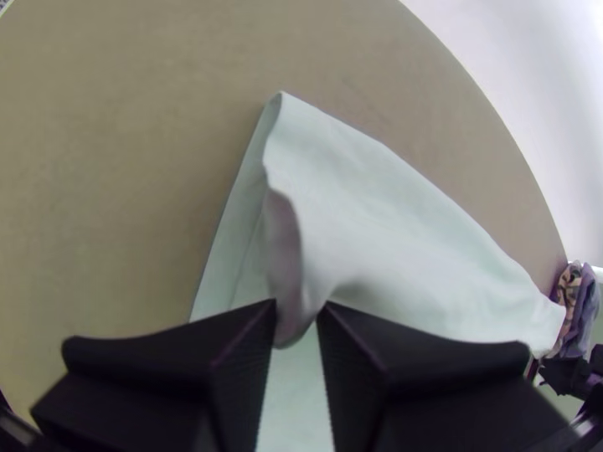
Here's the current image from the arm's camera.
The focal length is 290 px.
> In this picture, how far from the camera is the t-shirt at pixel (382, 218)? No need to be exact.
209mm
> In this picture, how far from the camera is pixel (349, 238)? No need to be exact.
195mm
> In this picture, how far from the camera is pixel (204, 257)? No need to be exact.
164mm
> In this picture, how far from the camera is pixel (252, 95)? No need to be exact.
168mm
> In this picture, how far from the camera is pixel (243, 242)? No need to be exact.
172mm
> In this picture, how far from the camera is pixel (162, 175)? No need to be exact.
150mm
